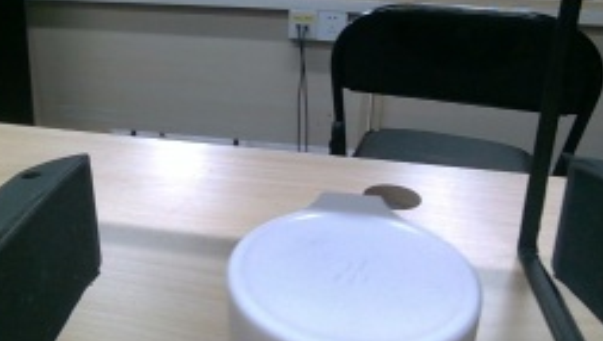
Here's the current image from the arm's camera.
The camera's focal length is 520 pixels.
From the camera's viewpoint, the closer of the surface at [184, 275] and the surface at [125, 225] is the surface at [184, 275].
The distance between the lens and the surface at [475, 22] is 789 mm.
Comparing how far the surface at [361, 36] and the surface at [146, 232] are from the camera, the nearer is the surface at [146, 232].
